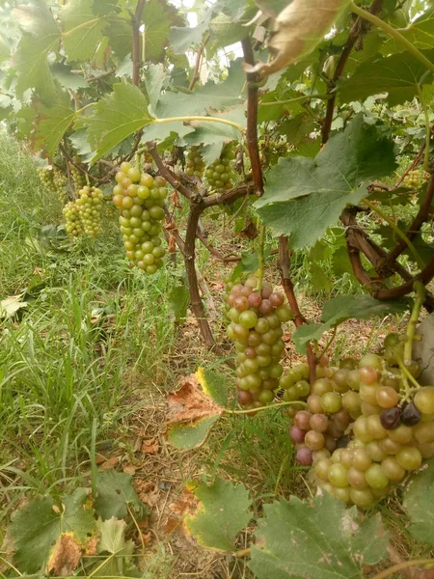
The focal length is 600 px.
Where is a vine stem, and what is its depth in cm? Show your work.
Position in the image: (198, 119)
Edges: (152, 119), (243, 126)
Apparent size = √((243 - 152)² + (126 - 119)²) = 91 px
True size ≈ 12.2 cm
Depth = focal length × true size / apparent size = 600 × 12.2 / 91 = 80.4 cm
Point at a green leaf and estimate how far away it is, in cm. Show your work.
Position in the image: (323, 183)
Edges: (268, 226), (384, 137)
Apparent size = √((384 - 268)² + (226 - 137)²) = 146 px
True size ≈ 17.7 cm
Depth = focal length × true size / apparent size = 600 × 17.7 / 146 = 72.7 cm
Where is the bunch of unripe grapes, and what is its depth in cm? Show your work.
Position in the image: (257, 340)
Edges: (256, 276), (258, 406)
Apparent size = √((258 - 256)² + (406 - 276)²) = 130 px
True size ≈ 18.6 cm
Depth = focal length × true size / apparent size = 600 × 18.6 / 130 = 85.8 cm
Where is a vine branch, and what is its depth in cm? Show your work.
Position in the image: (292, 299)
Edges: (279, 237), (313, 380)
Apparent size = √((313 - 279)² + (380 - 237)²) = 147 px
True size ≈ 21.6 cm
Depth = focal length × true size / apparent size = 600 × 21.6 / 147 = 88.2 cm
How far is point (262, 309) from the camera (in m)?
0.841
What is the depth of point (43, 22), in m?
1.106
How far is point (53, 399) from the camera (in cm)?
115.4
